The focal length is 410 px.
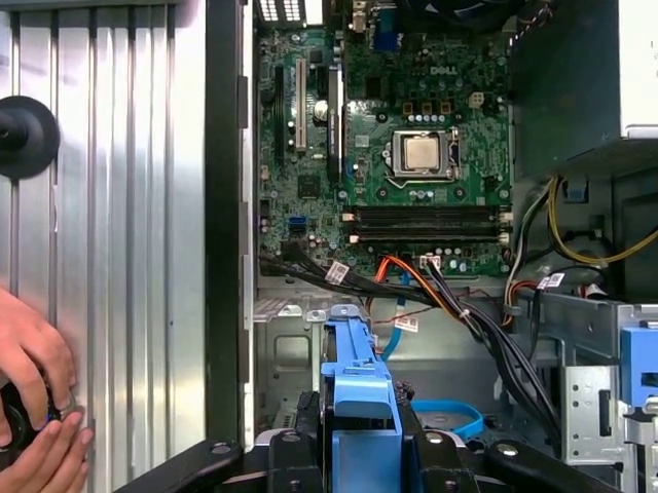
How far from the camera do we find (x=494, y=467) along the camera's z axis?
0.105 metres

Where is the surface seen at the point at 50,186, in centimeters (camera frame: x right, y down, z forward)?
(-28.4, -6.7, 41.3)

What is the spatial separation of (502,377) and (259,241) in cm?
23.8

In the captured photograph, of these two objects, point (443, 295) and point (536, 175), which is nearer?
point (443, 295)

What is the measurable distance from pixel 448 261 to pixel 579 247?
0.443ft

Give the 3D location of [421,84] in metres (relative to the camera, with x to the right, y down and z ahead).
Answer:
(0.090, -0.161, 0.390)

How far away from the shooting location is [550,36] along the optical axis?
13.19 inches

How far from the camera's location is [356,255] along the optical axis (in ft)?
1.286

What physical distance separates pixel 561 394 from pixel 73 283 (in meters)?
0.438

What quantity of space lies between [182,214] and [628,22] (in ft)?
1.272

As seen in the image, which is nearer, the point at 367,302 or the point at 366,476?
the point at 366,476

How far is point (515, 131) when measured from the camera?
1.313 feet

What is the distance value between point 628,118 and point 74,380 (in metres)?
0.516

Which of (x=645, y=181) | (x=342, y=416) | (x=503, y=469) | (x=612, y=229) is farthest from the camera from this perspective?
(x=612, y=229)

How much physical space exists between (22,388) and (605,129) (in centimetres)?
50.5

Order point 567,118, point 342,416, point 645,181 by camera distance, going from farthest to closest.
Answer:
point 645,181 → point 567,118 → point 342,416

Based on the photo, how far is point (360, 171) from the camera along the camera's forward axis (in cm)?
39.4

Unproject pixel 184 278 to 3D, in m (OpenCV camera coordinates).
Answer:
(-0.145, 0.027, 0.412)

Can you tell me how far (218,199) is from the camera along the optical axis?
0.237m

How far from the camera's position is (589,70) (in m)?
0.284

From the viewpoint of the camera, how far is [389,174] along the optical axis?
39.4 cm

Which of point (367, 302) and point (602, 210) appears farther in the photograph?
point (602, 210)

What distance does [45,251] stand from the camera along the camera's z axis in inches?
16.17
